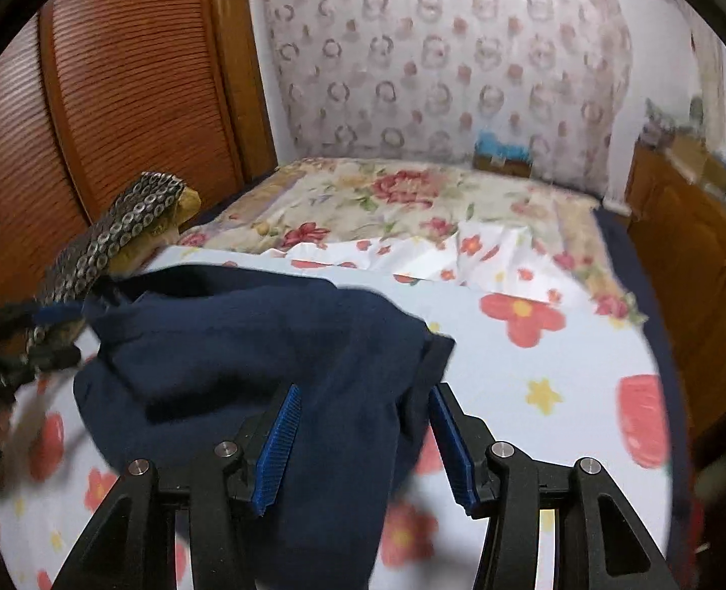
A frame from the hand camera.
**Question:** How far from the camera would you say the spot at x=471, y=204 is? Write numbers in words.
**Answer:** Ninety-two centimetres

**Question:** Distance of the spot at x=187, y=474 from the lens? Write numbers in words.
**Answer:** Six centimetres

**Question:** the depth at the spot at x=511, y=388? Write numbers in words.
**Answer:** Sixteen centimetres

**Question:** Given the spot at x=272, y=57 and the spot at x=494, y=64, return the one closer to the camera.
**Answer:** The spot at x=494, y=64

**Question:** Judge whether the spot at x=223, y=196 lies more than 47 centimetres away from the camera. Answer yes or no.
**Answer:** Yes

